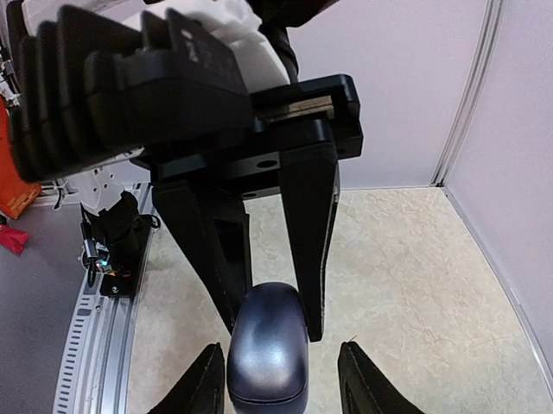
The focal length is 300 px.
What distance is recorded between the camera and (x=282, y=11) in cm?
12.8

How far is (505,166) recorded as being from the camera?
507 mm

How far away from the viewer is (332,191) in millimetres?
104

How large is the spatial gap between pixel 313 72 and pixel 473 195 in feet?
1.59

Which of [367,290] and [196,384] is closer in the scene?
[196,384]

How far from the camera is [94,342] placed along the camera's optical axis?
0.38m

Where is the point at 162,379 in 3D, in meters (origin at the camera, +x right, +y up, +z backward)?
(-0.169, -0.254, -0.356)

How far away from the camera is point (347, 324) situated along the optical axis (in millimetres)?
437

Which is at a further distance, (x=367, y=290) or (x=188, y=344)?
(x=367, y=290)

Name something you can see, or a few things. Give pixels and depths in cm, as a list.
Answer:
- case (269,354): 8.1 cm

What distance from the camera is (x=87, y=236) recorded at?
39.1 cm

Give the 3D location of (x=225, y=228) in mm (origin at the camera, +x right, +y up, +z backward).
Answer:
(-26, -11, -144)

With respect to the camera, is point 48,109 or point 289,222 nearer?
point 48,109

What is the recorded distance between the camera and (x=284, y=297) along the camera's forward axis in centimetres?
10.6

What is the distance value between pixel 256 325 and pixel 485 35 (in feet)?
2.42

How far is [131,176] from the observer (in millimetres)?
670

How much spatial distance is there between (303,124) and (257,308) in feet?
0.22

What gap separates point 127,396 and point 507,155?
83.0 cm
